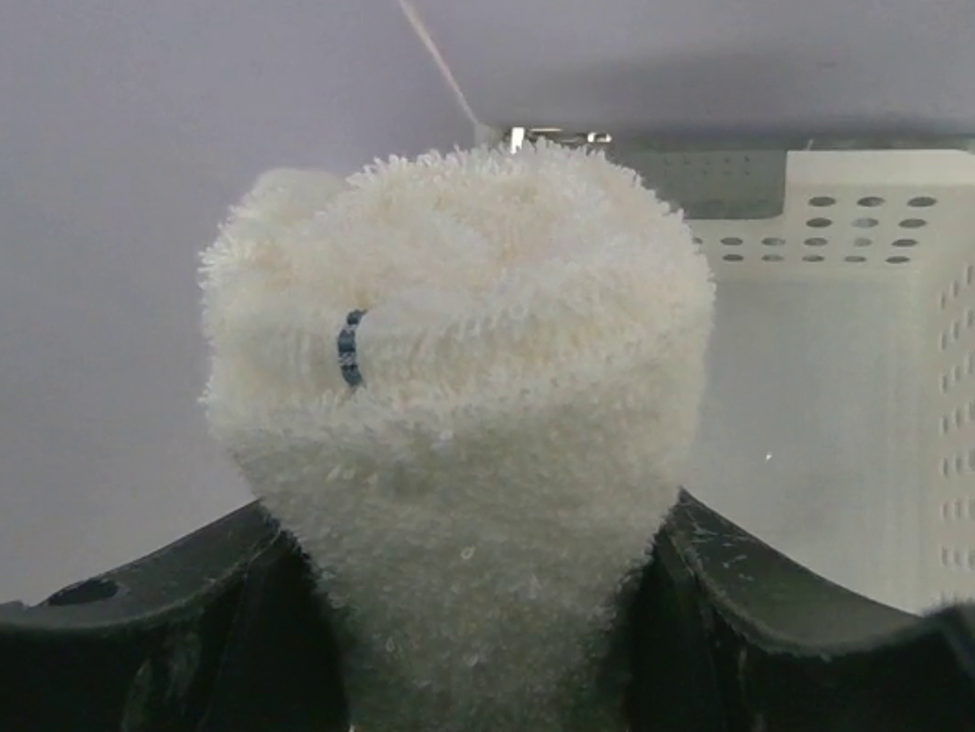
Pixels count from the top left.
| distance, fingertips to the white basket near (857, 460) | 20.2 centimetres |
